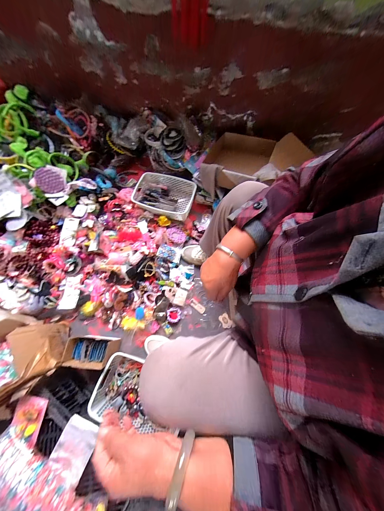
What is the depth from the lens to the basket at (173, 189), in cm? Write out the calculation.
Edges: (135, 185), (192, 203)
Real size across the line of sight ≈ 30.9 cm
Size in the image = sqrt((192 - 135)^2 + (203 - 185)^2) = 60 px
Focal length ≈ 170 px
Distance = focal length * real size / size in the image = 170 * 30.9 / 60 = 87.5 cm
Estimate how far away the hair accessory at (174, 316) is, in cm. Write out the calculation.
Edges: (173, 307), (173, 324)
Real size across the line of sight ≈ 7.3 cm
Size in the image = 324 - 307 = 17 px
Distance = focal length * real size / size in the image = 170 * 7.3 / 17 = 73.0 cm
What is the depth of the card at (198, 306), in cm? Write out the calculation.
Edges: (190, 300), (204, 313)
Real size across the line of sight ≈ 8.4 cm
Size in the image = sqrt((204 - 190)^2 + (313 - 300)^2) = 19 px
Distance = focal length * real size / size in the image = 170 * 8.4 / 19 = 75.2 cm
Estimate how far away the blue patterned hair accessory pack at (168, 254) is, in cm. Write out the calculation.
Edges: (157, 249), (180, 256)
Real size across the line of sight ≈ 11.1 cm
Size in the image = sqrt((180 - 157)^2 + (256 - 249)^2) = 24 px
Distance = focal length * real size / size in the image = 170 * 11.1 / 24 = 78.6 cm
